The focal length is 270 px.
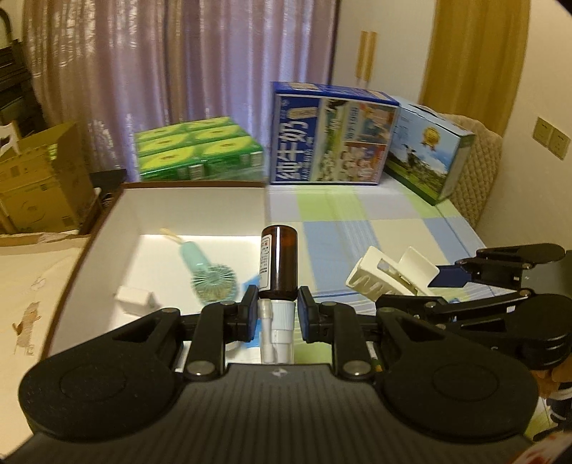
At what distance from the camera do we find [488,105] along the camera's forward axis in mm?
670

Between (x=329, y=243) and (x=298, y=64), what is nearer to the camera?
(x=329, y=243)

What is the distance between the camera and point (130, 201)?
40.4 centimetres

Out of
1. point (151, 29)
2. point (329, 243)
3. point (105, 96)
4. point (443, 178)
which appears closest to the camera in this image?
point (329, 243)

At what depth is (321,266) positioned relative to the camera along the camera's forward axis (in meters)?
0.444

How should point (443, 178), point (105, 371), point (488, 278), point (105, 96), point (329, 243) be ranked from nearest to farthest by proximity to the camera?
point (105, 371) < point (488, 278) < point (329, 243) < point (443, 178) < point (105, 96)

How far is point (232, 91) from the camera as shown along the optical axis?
133.9 cm

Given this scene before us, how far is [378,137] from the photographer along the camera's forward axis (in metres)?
0.557

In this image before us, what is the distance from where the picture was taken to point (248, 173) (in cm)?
56.3

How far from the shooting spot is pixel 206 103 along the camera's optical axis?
4.368 feet

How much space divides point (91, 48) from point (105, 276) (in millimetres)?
1454

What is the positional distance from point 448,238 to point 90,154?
1.874 meters

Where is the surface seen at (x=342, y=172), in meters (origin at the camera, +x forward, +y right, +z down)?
(0.613, 0.150, -0.127)

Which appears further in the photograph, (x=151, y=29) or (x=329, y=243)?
(x=151, y=29)

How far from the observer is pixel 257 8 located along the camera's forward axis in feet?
3.331

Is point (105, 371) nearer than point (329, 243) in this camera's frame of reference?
Yes

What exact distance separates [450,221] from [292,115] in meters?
0.457

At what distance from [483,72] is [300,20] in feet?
3.113

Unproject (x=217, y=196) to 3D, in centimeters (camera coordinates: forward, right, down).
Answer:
(41.9, -10.0, -4.7)

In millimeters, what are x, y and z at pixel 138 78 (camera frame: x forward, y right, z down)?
(1157, -783, -813)

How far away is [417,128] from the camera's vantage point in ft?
1.846

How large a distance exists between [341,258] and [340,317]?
0.380 m

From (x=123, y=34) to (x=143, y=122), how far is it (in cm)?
56.8
